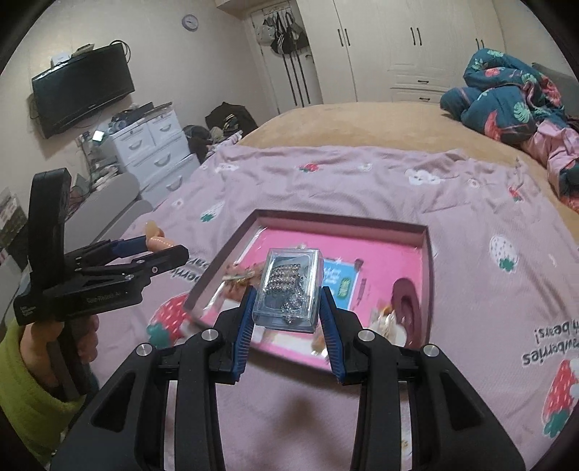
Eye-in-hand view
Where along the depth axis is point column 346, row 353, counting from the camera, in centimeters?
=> 7.2 centimeters
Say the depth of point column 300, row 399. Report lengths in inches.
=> 7.4 inches
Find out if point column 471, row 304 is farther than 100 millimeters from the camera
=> Yes
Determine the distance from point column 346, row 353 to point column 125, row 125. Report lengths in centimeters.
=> 163.3 centimeters
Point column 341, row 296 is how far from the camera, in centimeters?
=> 27.7 centimeters
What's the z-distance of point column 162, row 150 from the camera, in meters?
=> 1.249 meters
